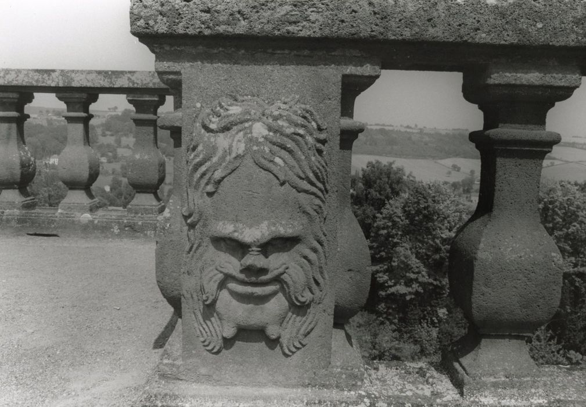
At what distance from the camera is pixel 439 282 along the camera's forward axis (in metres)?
22.6

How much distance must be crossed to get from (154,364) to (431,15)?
7.85 ft

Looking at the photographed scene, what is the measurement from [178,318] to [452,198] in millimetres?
21701

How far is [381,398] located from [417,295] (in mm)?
22322

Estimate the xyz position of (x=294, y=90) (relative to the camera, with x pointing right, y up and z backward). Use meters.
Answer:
(0.00, 0.43, -1.91)

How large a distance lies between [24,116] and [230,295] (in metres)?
4.23

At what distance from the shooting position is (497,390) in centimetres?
201

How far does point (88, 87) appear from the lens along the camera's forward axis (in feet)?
16.0

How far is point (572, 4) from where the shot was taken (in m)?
1.82

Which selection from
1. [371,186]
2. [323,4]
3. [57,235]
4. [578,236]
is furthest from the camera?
[371,186]

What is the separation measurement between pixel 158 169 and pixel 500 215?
3978mm

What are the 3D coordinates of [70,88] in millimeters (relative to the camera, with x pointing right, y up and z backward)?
(-2199, 1134, -4926)

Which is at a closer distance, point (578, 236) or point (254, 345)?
point (254, 345)

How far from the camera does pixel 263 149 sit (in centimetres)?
183

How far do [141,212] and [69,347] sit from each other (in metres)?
2.31

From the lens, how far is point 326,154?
193 cm

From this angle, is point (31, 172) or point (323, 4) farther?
point (31, 172)

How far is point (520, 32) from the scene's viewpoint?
1.82 m

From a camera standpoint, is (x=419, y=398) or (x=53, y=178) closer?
(x=419, y=398)

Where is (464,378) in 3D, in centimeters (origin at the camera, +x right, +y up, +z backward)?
(70, -72, -205)

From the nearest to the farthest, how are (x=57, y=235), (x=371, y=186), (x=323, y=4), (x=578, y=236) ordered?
1. (x=323, y=4)
2. (x=57, y=235)
3. (x=578, y=236)
4. (x=371, y=186)

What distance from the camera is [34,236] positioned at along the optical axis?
17.0 feet

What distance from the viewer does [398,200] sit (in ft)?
80.7
